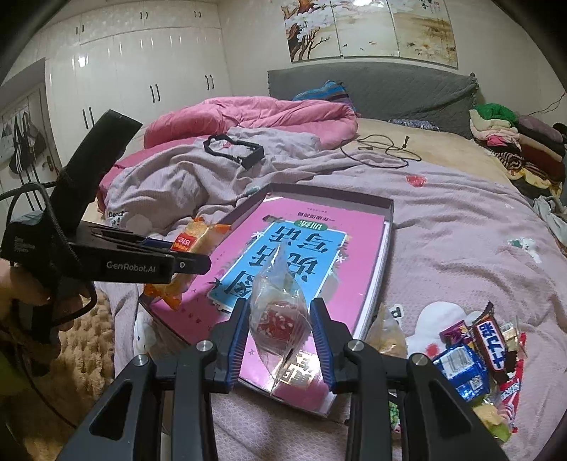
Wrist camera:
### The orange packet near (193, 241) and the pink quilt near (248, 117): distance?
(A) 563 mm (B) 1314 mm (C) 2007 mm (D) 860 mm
(D)

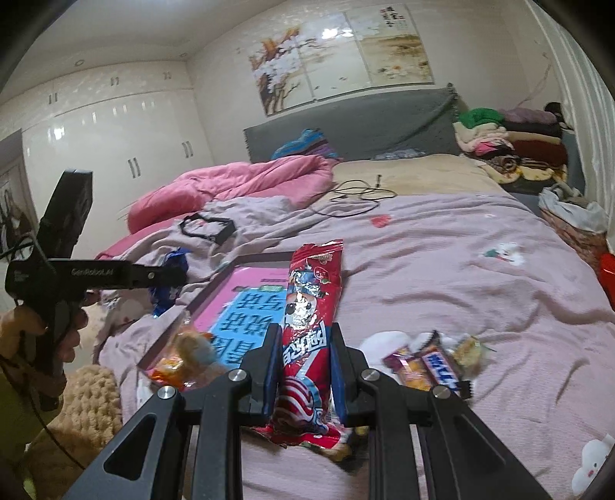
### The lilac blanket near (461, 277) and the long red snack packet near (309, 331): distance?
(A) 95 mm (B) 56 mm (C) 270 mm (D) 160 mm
(C)

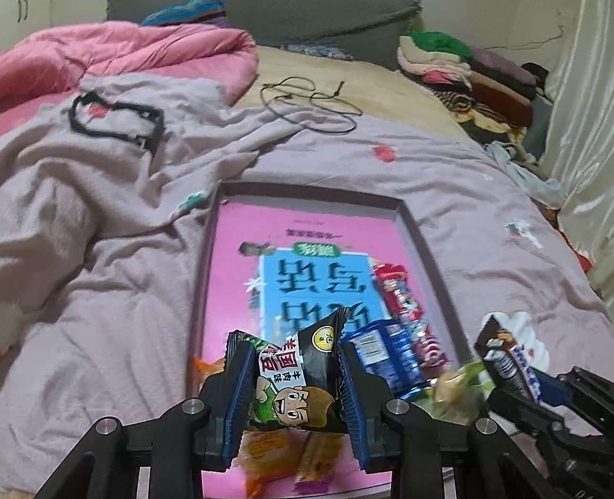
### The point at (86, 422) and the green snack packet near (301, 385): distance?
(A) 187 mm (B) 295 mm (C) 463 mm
(A)

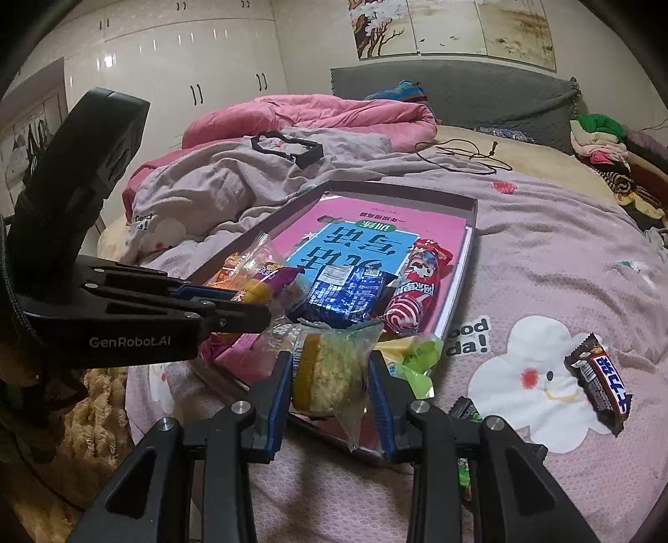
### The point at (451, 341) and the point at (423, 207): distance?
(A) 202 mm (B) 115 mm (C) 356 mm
(A)

